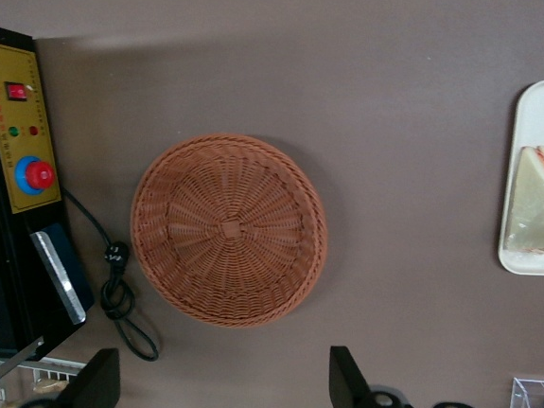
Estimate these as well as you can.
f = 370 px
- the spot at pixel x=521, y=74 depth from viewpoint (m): 0.470
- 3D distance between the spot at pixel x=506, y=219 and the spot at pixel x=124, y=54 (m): 0.607
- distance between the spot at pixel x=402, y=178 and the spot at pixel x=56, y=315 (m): 0.578
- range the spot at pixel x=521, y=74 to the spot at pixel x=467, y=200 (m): 0.175
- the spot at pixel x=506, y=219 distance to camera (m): 0.510
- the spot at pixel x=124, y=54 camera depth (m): 0.554
